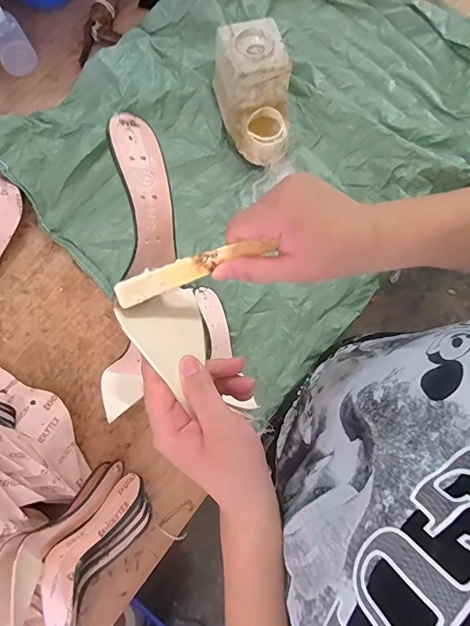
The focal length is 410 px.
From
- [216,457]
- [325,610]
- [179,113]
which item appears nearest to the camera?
[325,610]

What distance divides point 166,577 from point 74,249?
3.450 feet

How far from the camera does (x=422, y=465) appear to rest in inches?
10.02

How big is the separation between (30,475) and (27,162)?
48.4 centimetres

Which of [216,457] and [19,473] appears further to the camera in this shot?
[19,473]

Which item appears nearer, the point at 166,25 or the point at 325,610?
the point at 325,610

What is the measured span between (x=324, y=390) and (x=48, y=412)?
39.7cm

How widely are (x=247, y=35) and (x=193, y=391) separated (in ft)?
2.038

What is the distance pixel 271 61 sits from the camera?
2.069 ft

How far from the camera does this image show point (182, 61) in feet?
2.383

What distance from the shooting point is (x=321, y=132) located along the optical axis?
0.741 m

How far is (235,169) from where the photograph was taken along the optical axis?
72.5 cm

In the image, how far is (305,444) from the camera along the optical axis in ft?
1.265

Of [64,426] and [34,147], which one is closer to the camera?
[64,426]

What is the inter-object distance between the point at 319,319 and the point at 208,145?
367mm

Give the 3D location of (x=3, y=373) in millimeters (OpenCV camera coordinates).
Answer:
(-360, 92, 626)

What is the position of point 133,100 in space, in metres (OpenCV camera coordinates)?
(-0.176, -0.369, 0.682)

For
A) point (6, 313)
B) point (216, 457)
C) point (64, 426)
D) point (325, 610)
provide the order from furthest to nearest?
point (6, 313) → point (64, 426) → point (216, 457) → point (325, 610)

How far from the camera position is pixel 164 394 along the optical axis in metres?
0.301

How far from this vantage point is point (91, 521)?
579mm

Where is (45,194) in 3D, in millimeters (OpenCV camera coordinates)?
(-323, -203, 672)

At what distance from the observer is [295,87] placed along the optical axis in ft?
2.436

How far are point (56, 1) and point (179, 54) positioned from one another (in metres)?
0.260
